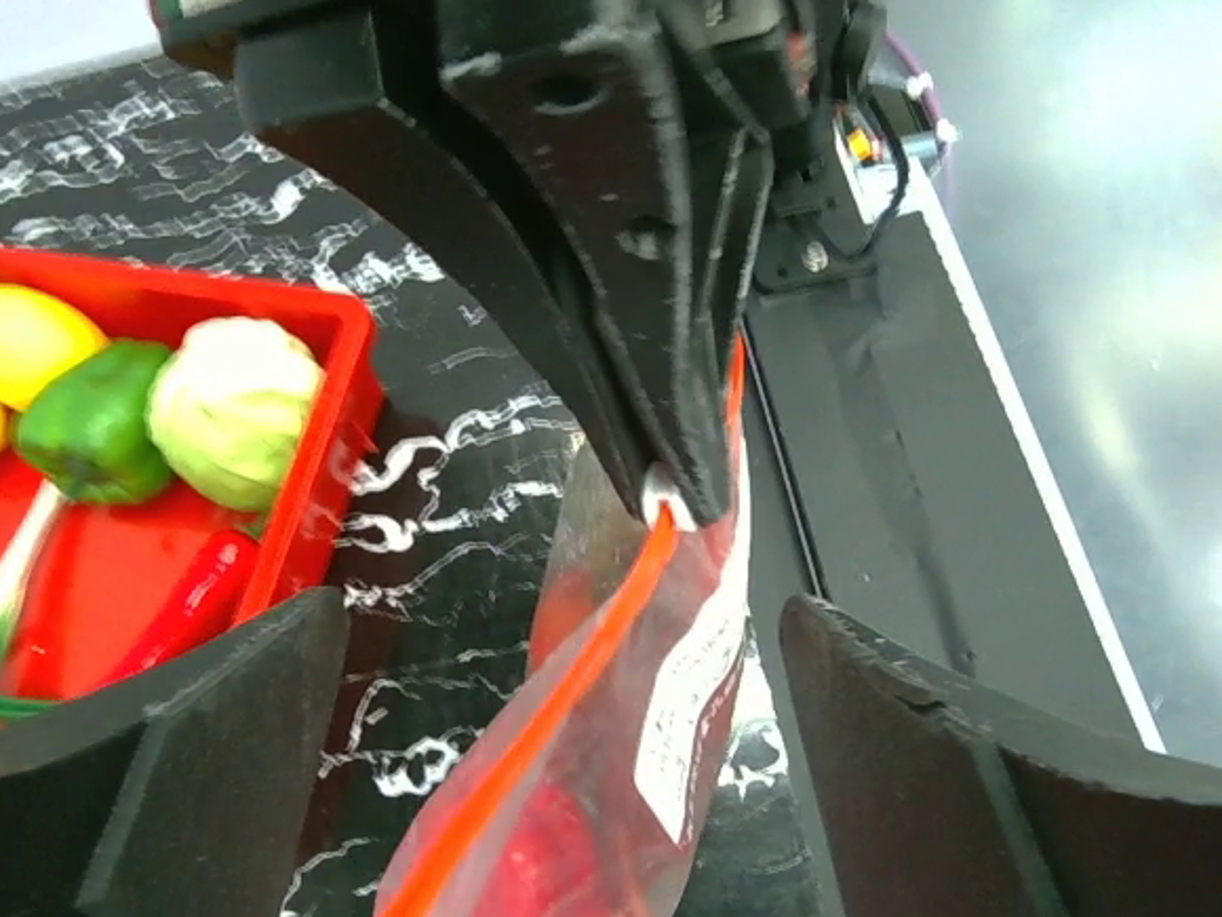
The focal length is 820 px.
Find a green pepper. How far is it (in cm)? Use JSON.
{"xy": [81, 433], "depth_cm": 42.2}
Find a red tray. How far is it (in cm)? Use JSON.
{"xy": [110, 563], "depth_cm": 47.5}
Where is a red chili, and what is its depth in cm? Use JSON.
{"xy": [194, 612], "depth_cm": 41.9}
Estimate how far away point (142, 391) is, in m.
0.436
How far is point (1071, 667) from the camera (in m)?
0.389
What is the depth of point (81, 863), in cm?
6.5
